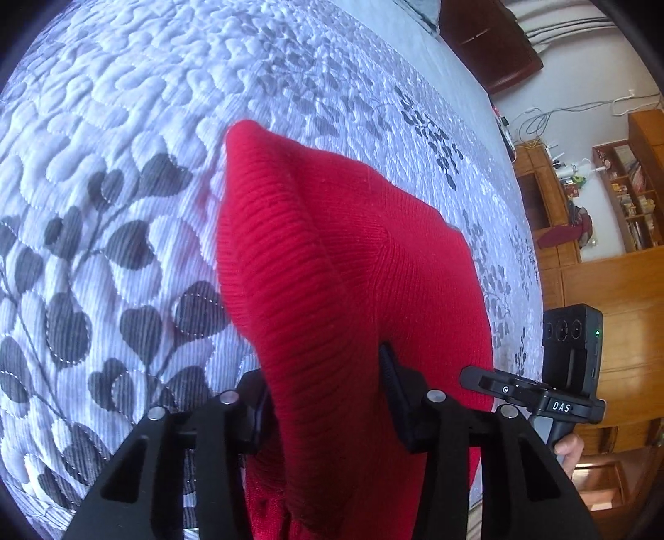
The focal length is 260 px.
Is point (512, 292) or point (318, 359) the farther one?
point (512, 292)

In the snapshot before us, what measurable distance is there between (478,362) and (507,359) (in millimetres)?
223

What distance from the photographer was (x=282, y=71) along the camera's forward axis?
0.154 meters

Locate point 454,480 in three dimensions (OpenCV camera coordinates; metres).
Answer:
(0.028, 0.046, 0.041)

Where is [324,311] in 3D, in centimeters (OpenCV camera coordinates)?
(-0.2, 0.9, 8.1)

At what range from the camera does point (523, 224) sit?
65.0cm

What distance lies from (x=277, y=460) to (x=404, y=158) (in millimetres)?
286

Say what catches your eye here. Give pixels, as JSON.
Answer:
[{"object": "quilted bedspread", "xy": [104, 187]}, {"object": "red knitted garment", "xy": [332, 249]}]

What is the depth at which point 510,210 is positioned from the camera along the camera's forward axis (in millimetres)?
531

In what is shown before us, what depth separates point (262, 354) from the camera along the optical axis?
0.255 feet

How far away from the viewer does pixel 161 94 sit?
0.088 meters

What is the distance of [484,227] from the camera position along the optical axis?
0.379 m

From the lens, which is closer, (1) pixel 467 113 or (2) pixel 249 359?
(2) pixel 249 359

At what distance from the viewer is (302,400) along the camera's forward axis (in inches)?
2.91

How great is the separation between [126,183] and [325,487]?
0.470ft

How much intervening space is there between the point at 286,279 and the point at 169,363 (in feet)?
0.189

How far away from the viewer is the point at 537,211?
64.75 inches

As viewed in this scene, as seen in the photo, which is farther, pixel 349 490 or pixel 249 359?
pixel 249 359
